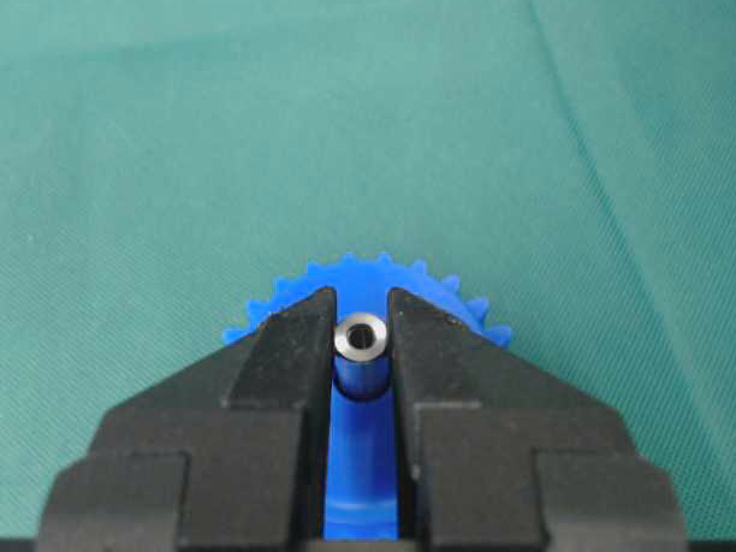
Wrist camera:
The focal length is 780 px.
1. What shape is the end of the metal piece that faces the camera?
Round, with a hole in the middle
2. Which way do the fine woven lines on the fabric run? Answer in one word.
Diagonally
3. Looking at this photo, what's the depth of the shaft at (361, 340)?
About 15.1 centimetres.
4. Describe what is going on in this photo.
Two dark gripper fingers reach in from the bottom of the view, with a shiny metal cylinder between their tips. Behind them is a bright blue piece with teeth around its edge, like a gear. It all sits over a green fabric surface with a few creases.
